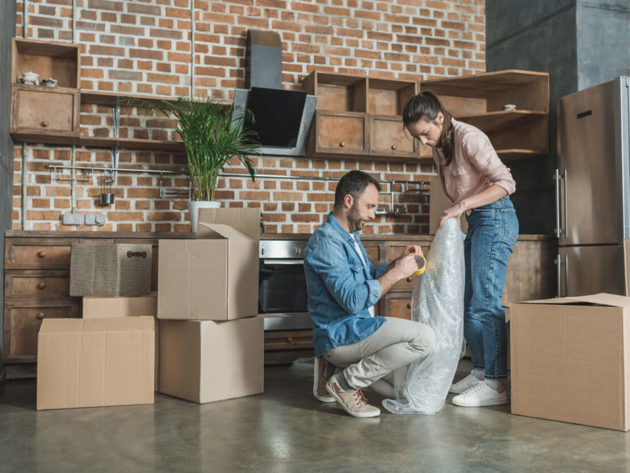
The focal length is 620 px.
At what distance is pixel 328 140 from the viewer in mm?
4237

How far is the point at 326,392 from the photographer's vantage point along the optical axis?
9.17 ft

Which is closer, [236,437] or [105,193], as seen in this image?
[236,437]

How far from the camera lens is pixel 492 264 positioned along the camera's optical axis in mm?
2675

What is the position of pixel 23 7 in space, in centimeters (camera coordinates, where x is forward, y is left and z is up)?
(397, 185, 145)

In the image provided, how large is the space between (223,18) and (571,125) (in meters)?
2.44

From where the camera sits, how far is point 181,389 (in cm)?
287

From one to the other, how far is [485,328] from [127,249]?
1807 mm

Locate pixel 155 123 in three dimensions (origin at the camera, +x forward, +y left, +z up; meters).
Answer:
(4.18, 1.07, 0.76)

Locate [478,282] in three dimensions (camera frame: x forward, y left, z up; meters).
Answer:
(2.69, -0.71, -0.20)

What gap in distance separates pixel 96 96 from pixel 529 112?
2.80 metres

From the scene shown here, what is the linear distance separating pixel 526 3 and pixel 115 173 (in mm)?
3114

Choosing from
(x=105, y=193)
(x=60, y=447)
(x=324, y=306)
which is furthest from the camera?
(x=105, y=193)

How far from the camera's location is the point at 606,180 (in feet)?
11.5

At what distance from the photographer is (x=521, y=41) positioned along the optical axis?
178 inches

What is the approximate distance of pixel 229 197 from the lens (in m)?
4.29

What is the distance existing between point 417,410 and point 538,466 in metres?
0.68

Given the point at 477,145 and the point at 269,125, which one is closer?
the point at 477,145

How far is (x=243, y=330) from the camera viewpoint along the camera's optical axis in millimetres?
2896

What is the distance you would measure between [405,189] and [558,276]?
1.31 metres

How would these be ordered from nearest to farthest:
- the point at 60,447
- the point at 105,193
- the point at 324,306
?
the point at 60,447 → the point at 324,306 → the point at 105,193

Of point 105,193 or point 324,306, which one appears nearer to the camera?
point 324,306

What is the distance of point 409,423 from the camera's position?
2.41 metres
